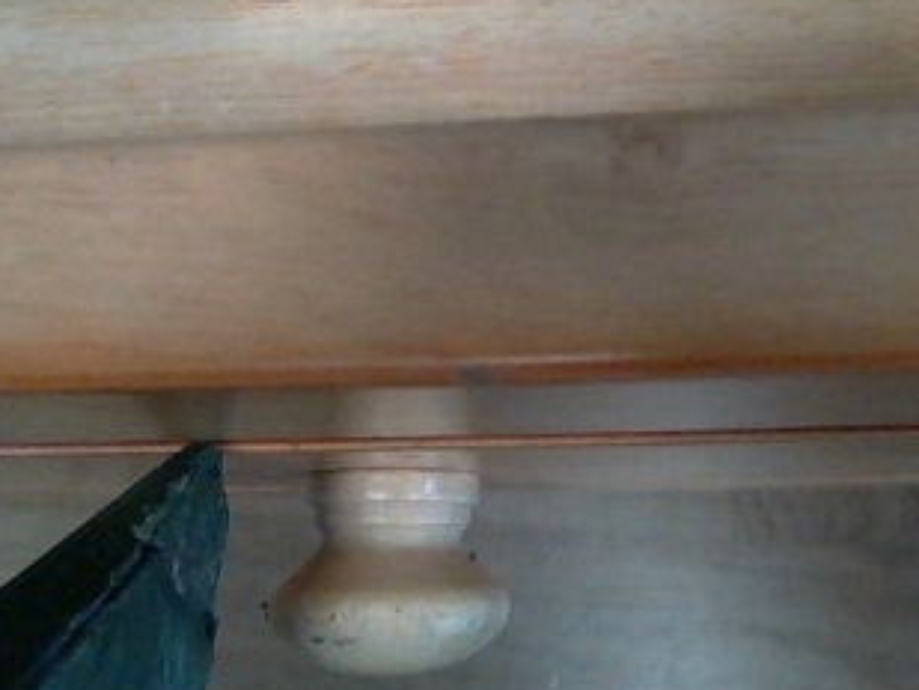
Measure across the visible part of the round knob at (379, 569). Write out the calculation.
True span ≈ 1.6 cm
Opposite edges: (291, 574), (481, 565)
Span in the image = √((481 - 291)² + (574 - 565)²) = 190 px
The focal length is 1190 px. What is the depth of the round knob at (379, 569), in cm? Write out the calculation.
Depth = focal length · true span / span in the image = 1190 · 1.6 / 190 = 10.0 cm
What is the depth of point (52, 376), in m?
0.082
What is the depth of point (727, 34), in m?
0.159
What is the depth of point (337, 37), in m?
0.161
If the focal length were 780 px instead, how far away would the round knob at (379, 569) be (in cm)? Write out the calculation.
Depth = focal length · true span / span in the image = 780 · 1.6 / 190 = 6.6 cm
